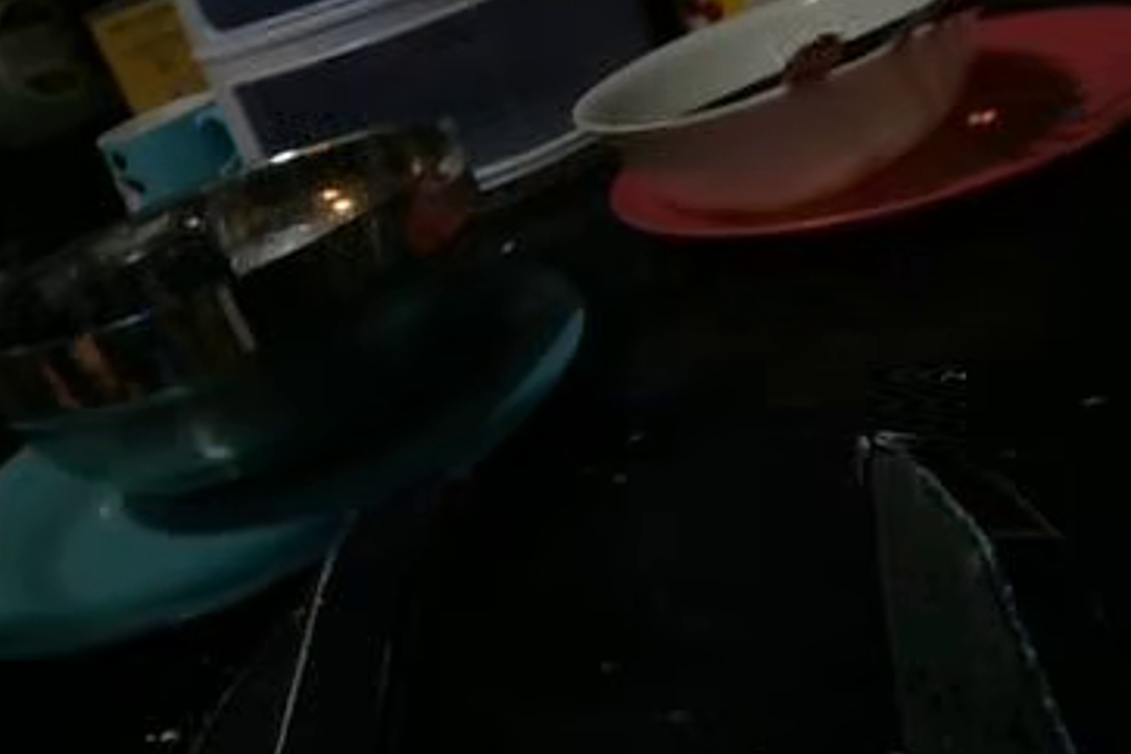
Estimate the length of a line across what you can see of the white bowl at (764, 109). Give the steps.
True size: about 12.1 cm
Edges: (624, 156), (973, 40)
Size in pixels = sqrt((973 - 624)^2 + (156 - 40)^2) = 368 px
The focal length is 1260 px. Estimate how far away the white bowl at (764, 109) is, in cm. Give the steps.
Depth = focal length * true size / size in pixels = 1260 * 12.1 / 368 = 41.4 cm
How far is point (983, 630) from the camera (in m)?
0.084
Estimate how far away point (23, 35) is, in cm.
79.1
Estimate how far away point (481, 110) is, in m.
0.593
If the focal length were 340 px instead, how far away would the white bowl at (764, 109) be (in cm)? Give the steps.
Depth = focal length * true size / size in pixels = 340 * 12.1 / 368 = 11.2 cm
